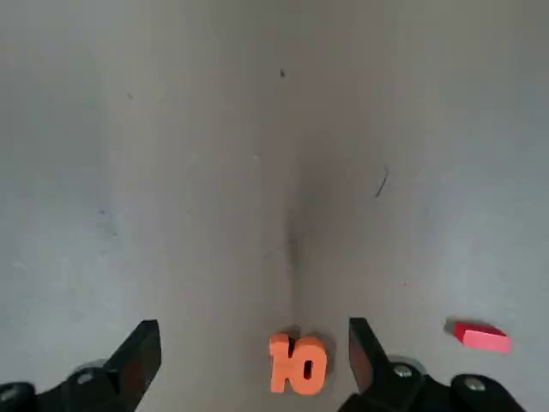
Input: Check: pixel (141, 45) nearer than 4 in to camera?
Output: nope
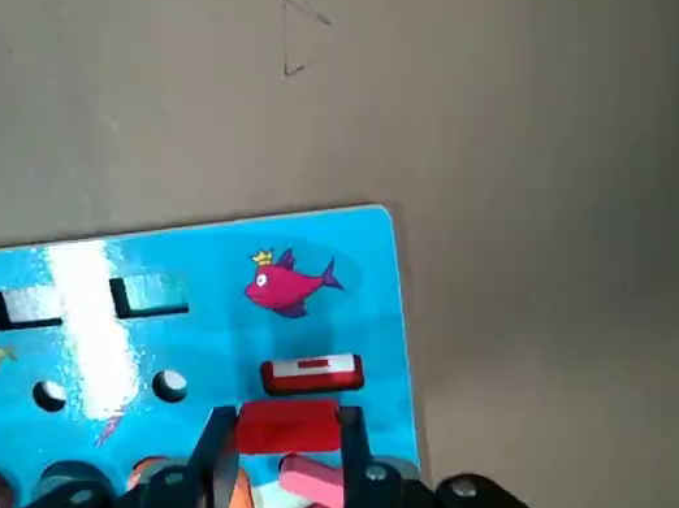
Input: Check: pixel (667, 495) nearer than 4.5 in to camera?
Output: nope
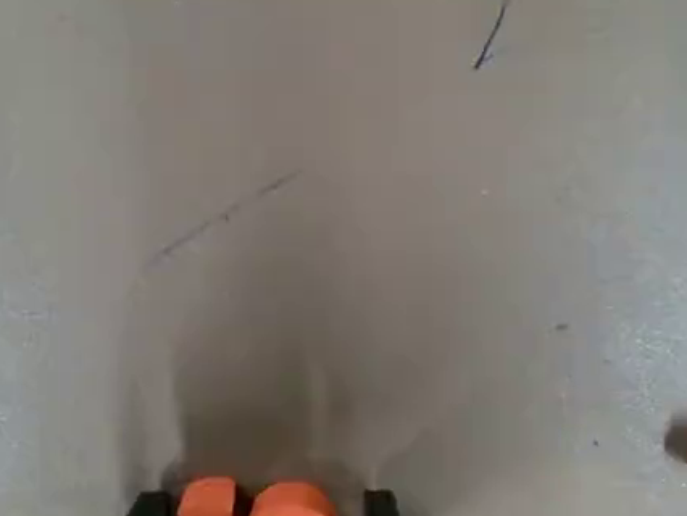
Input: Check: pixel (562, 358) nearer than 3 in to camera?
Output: nope
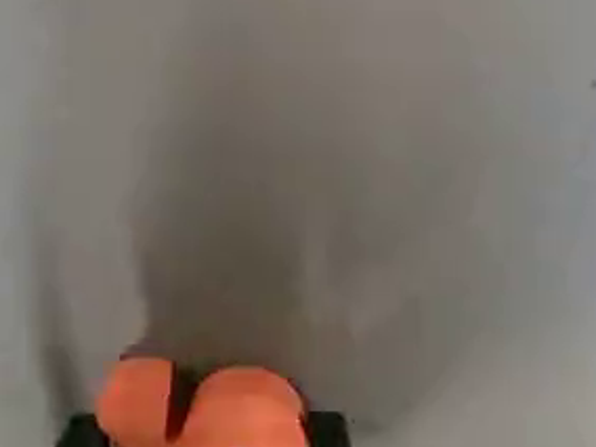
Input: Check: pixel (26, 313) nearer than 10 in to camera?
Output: yep
